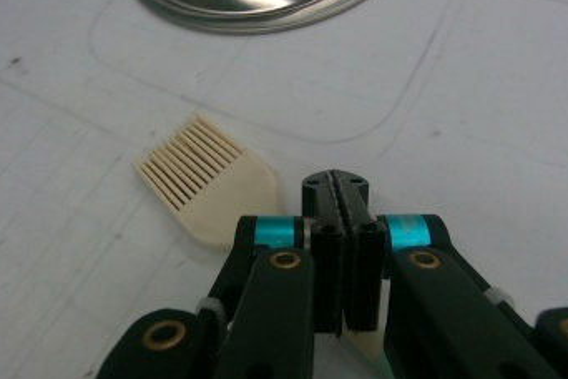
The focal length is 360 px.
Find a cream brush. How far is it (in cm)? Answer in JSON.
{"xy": [208, 185], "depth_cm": 12.3}
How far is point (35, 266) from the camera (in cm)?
11.8
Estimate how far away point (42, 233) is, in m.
0.123
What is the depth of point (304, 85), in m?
0.137
